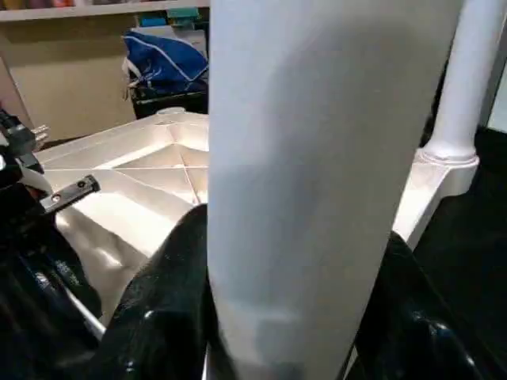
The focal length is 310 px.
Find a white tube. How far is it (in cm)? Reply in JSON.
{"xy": [469, 104], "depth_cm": 32.2}
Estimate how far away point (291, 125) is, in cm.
4.9
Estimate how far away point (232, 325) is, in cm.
6.8
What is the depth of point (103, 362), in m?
0.050
